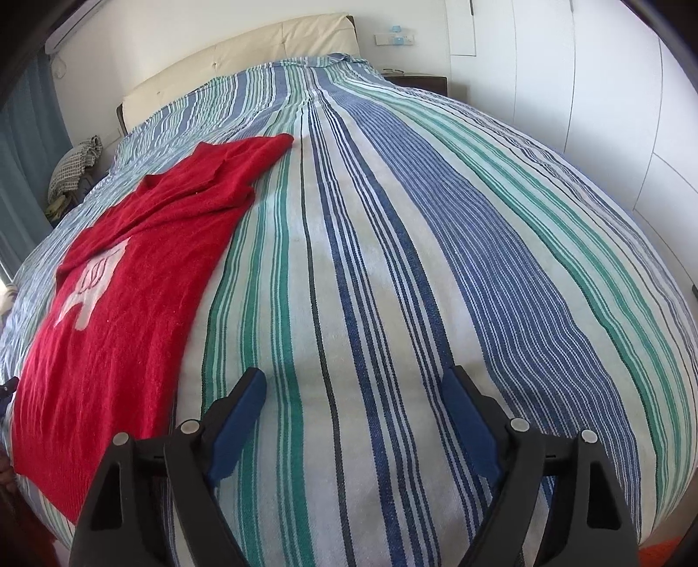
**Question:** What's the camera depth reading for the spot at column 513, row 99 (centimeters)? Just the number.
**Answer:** 83.4

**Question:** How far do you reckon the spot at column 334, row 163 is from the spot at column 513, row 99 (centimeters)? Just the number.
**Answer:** 131.1

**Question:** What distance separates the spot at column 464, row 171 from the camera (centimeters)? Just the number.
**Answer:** 18.8

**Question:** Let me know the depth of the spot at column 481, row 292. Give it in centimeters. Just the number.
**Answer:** 11.8

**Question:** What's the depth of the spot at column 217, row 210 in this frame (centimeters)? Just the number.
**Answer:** 19.9

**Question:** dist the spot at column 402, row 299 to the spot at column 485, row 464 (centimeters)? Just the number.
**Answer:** 8.0

